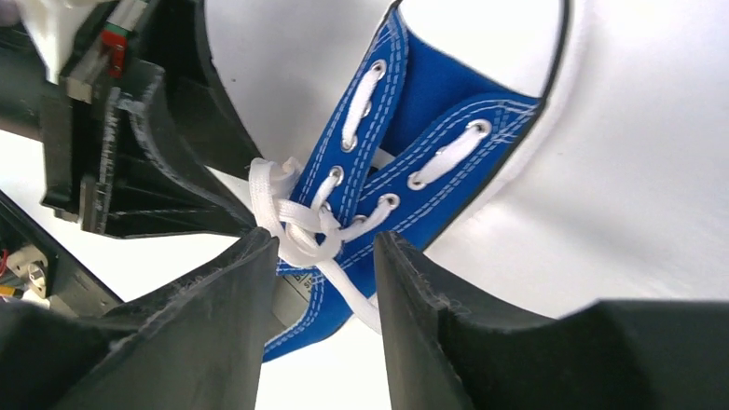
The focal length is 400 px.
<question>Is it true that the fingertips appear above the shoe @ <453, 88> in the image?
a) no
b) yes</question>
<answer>a) no</answer>
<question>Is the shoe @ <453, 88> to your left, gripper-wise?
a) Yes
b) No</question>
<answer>b) No</answer>
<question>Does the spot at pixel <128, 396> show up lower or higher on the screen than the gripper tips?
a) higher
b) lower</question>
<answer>b) lower</answer>
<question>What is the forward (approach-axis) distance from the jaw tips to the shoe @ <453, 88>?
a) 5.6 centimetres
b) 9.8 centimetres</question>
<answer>a) 5.6 centimetres</answer>
